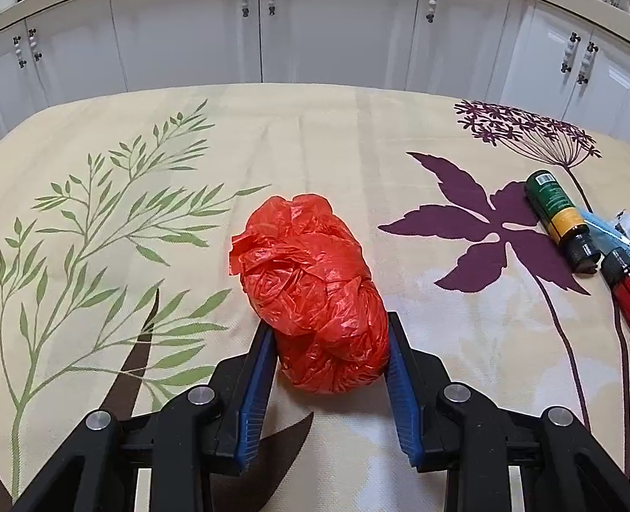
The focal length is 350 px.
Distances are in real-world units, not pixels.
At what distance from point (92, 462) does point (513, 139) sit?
327mm

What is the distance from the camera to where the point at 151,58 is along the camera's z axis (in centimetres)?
83.8

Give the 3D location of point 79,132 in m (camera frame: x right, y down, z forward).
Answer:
(-0.225, -0.113, 0.264)

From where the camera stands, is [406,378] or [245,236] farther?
[245,236]

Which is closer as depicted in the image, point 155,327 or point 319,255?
point 319,255

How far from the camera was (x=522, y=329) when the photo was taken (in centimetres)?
14.3

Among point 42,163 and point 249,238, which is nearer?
point 249,238

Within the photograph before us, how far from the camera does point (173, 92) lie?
0.31m

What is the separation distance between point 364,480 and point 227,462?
6.3 centimetres

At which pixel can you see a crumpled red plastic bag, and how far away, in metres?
[315,297], 0.106 metres

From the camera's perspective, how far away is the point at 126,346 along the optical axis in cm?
13.6

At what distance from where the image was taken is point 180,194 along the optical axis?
0.20 metres

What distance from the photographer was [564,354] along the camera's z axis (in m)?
0.13

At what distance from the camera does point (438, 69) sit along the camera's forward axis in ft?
3.06

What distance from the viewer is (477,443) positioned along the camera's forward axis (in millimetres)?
61

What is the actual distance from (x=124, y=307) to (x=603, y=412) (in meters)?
0.23

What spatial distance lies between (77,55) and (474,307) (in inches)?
47.50

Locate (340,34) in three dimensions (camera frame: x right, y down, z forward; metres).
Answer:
(0.067, -0.618, 0.846)
